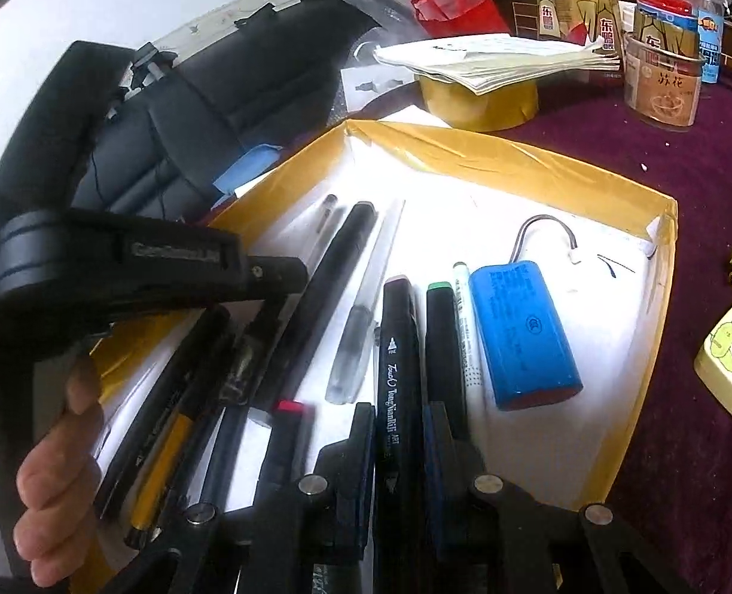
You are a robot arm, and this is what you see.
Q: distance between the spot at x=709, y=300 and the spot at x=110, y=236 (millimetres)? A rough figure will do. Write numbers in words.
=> two hundred fifty-six millimetres
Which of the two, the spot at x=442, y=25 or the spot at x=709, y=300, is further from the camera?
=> the spot at x=442, y=25
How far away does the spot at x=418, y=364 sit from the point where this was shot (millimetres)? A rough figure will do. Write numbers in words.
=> one hundred forty-five millimetres
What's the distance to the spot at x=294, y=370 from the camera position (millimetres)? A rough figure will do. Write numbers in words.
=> one hundred sixty-two millimetres
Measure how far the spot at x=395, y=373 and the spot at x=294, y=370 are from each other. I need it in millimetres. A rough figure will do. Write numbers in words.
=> fifty millimetres
